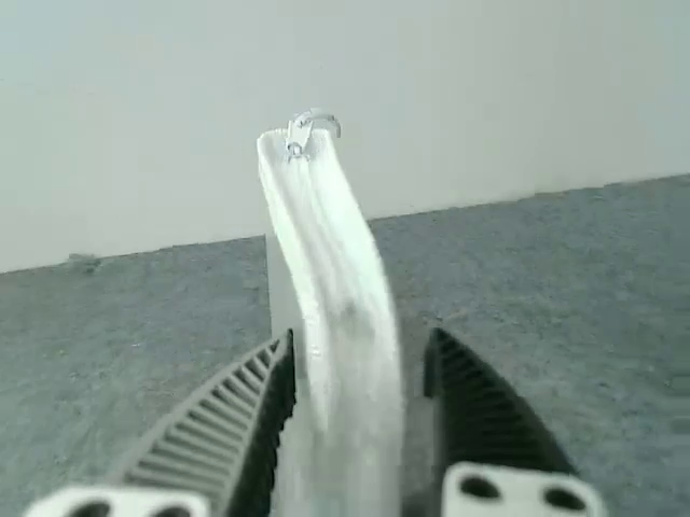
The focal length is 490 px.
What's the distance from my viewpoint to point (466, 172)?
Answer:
around 510 mm
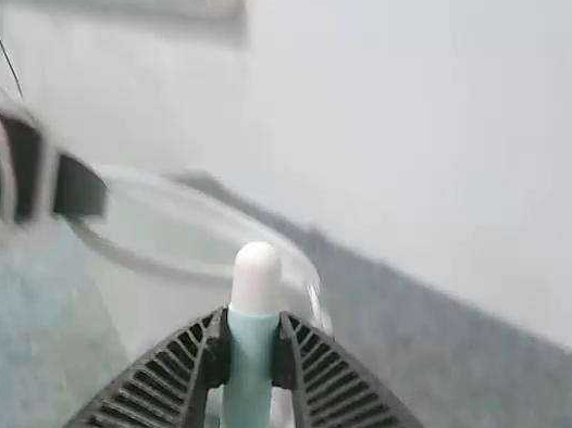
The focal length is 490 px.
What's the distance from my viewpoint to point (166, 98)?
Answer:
around 832 mm
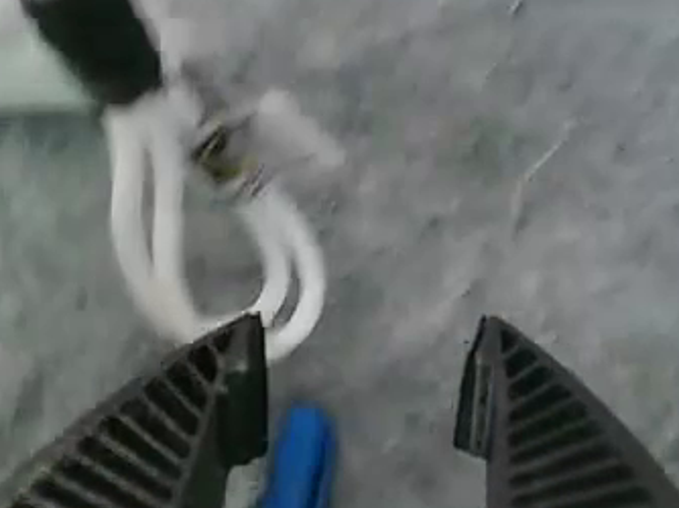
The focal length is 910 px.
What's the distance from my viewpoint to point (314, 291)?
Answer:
around 276 mm
